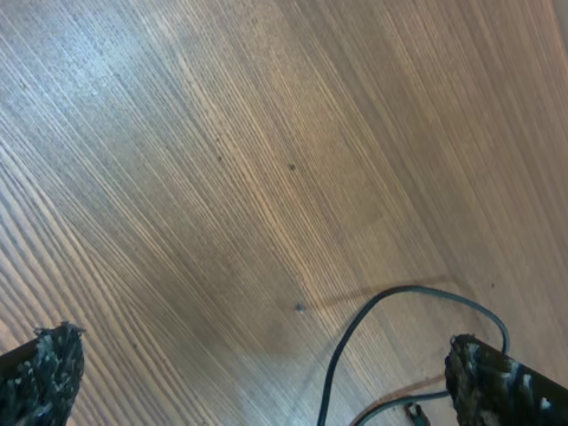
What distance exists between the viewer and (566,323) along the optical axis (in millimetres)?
474

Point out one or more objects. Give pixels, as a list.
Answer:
- small plug (411,410)

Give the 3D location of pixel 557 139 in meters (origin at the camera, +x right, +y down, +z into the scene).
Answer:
(0.303, -0.082, 0.433)

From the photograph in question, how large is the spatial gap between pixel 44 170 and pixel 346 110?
0.784ft

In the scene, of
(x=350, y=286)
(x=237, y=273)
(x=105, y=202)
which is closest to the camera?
(x=105, y=202)

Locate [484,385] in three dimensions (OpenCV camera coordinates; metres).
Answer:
(0.043, 0.037, 0.083)

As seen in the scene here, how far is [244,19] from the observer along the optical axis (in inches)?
11.58

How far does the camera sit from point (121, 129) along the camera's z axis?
27.1 cm

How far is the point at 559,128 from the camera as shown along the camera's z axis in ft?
1.415

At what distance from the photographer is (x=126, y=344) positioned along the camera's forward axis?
0.288m

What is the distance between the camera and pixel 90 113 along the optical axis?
0.860ft

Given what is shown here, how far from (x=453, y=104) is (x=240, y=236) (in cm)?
24.3

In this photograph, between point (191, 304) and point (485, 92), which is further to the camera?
point (485, 92)

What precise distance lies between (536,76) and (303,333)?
0.361 m

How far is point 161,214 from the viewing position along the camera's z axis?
28.7 centimetres

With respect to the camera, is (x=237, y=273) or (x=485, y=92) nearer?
(x=237, y=273)

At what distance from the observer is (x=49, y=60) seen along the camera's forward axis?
0.250 meters

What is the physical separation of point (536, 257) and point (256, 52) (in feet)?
1.253
